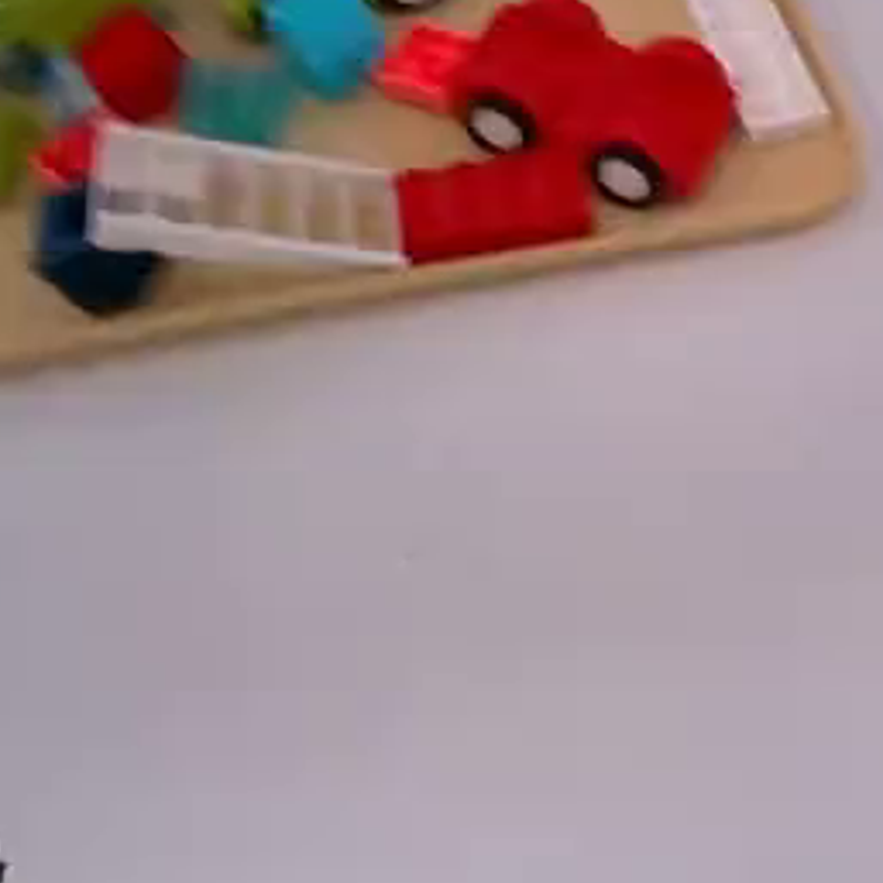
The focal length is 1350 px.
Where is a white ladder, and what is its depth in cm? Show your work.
Location: (187, 197)
Endpoints: (95, 183), (401, 226)
Size in the image = √((401 - 95)² + (226 - 183)²) = 309 px
Physical size ≈ 9.7 cm
Distance from the camera = focal length · physical size / size in the image = 1350 · 9.7 / 309 = 42.4 cm
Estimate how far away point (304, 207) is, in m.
0.452
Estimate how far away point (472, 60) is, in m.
0.467
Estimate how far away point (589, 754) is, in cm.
36.1
